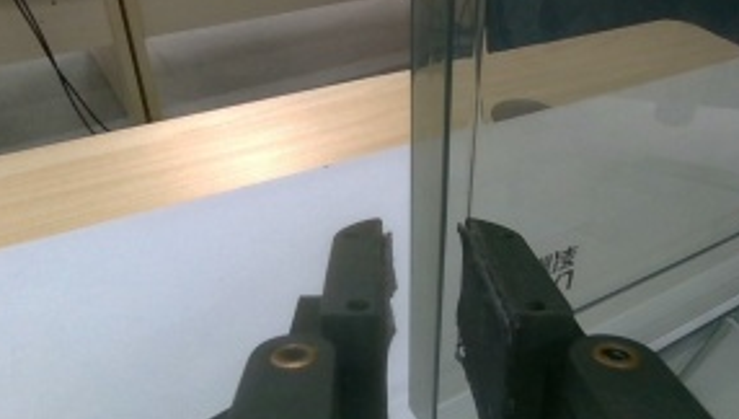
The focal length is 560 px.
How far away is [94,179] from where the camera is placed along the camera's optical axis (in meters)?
0.288

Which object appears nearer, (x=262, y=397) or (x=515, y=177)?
(x=262, y=397)

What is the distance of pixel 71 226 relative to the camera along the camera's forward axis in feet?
0.862

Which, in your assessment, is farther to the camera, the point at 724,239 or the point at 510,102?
the point at 724,239

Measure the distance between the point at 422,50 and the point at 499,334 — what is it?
4.6 cm

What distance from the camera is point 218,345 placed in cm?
19.2

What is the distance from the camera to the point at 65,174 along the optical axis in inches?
11.41

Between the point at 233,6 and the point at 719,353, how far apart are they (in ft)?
4.591

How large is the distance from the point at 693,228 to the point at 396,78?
246mm

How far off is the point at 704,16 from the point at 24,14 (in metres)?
1.288

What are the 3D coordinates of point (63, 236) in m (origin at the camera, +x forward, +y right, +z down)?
(0.225, -0.123, 0.011)

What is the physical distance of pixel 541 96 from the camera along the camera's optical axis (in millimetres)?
112

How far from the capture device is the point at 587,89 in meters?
0.122

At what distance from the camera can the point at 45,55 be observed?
118.3 centimetres

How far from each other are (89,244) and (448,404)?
164mm

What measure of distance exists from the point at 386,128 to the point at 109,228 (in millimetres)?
172

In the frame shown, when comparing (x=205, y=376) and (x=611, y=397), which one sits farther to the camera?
(x=205, y=376)

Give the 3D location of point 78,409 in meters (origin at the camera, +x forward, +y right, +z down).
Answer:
(0.171, -0.090, 0.062)

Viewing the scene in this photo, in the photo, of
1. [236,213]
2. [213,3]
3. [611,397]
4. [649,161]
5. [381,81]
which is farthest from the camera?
[213,3]

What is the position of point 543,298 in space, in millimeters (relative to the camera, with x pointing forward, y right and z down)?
(76, 24, 12)

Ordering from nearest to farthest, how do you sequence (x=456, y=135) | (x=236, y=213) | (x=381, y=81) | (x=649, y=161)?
(x=456, y=135)
(x=649, y=161)
(x=236, y=213)
(x=381, y=81)

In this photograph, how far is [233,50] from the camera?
1.838 metres

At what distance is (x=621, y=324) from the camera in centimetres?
17.6
